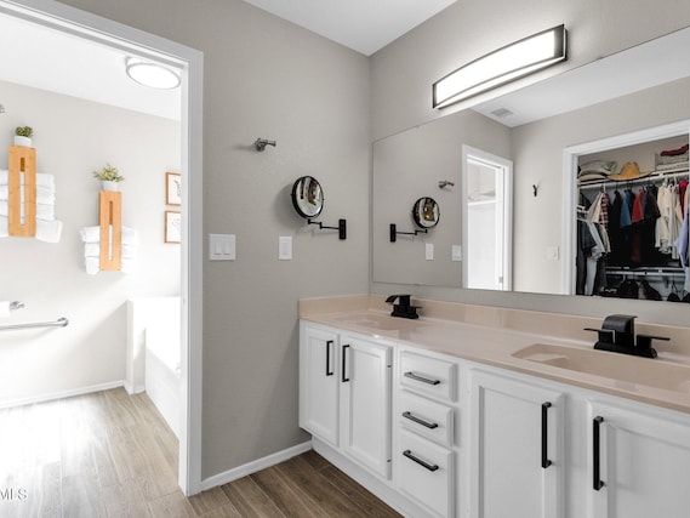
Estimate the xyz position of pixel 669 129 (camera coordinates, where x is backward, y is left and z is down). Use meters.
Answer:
(-1.36, -1.15, -0.46)

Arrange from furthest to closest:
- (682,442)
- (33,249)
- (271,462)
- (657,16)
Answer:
(33,249), (271,462), (657,16), (682,442)

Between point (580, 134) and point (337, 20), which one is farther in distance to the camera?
point (337, 20)

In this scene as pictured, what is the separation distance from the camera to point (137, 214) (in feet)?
10.9

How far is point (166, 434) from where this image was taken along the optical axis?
2.38 meters

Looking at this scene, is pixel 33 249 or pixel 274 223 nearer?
pixel 274 223

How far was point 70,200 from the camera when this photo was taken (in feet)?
9.77

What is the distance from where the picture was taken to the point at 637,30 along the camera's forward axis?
1.43 meters

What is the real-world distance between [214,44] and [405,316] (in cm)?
177

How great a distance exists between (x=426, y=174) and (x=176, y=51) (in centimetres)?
145

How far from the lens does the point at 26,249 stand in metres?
2.80

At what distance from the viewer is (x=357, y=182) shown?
245 cm

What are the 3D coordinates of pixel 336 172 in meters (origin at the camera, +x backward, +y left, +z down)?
(-2.34, 0.06, -0.55)

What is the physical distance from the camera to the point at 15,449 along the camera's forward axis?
2.13m

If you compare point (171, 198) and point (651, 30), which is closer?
point (651, 30)

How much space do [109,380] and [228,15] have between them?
3070 millimetres

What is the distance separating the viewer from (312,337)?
2089 millimetres

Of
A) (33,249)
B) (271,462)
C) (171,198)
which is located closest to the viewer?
(271,462)

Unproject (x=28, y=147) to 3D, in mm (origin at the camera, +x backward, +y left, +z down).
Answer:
(-2736, 2458, -866)

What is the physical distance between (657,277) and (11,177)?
395 centimetres

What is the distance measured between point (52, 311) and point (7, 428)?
897 millimetres

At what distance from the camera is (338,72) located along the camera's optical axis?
7.70 ft

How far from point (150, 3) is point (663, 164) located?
221 cm
